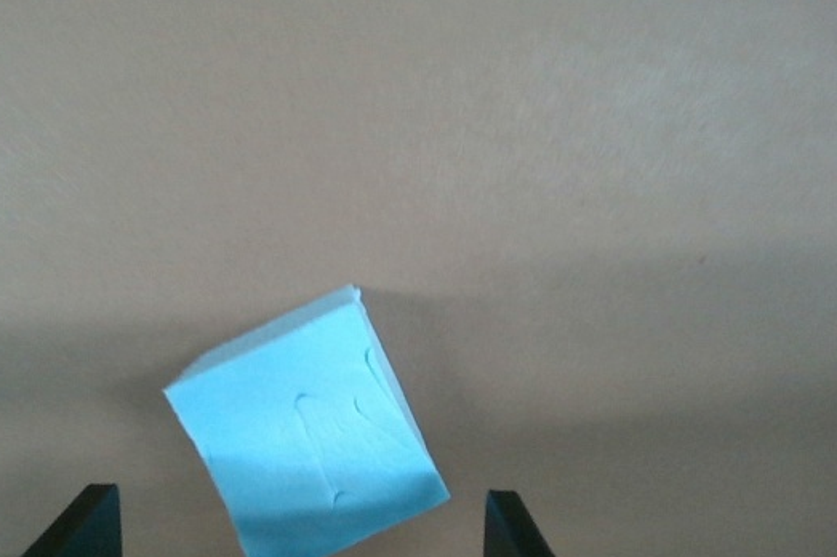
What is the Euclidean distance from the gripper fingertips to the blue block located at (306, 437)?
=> 0.025 metres
